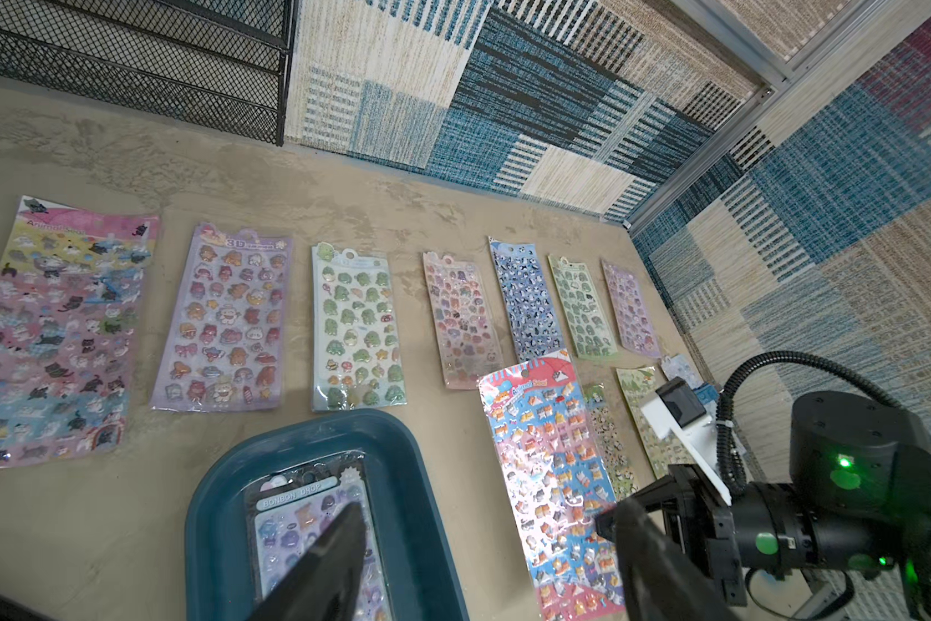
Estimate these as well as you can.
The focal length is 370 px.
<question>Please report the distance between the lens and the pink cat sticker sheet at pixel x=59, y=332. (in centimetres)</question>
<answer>30.0cm.</answer>
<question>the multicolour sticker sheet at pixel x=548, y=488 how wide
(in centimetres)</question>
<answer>9.7cm.</answer>
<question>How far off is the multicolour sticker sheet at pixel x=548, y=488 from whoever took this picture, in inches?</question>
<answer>13.8in.</answer>
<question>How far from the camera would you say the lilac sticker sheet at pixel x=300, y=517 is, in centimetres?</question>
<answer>32.0cm.</answer>
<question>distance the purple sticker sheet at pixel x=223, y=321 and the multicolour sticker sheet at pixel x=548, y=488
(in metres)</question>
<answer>0.350m.</answer>
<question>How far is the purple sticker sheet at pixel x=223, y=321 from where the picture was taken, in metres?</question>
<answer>0.365m.</answer>
